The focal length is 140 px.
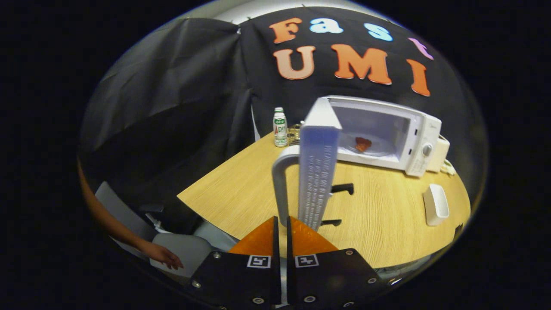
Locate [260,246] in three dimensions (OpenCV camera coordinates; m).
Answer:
(-0.014, 0.072, 0.085)

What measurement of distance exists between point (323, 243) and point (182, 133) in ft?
2.686

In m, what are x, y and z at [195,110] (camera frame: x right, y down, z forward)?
(-0.477, -0.326, 0.647)

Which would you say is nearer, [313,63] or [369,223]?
[369,223]

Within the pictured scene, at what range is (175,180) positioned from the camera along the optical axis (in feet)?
2.127

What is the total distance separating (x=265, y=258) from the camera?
65 millimetres

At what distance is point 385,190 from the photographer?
12.24 inches

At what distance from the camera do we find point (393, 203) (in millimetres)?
261

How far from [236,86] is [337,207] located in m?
0.994

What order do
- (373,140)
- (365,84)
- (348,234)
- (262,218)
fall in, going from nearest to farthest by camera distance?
(348,234) → (262,218) → (373,140) → (365,84)

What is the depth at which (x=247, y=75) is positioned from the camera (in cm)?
85.0

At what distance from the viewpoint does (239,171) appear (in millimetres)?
493

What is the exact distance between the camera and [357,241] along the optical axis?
202 mm

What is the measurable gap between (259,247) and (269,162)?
0.448m

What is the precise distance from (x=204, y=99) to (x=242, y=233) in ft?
2.638

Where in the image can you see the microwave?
(404, 133)

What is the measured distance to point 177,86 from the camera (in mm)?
485

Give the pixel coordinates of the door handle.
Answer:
(280, 180)
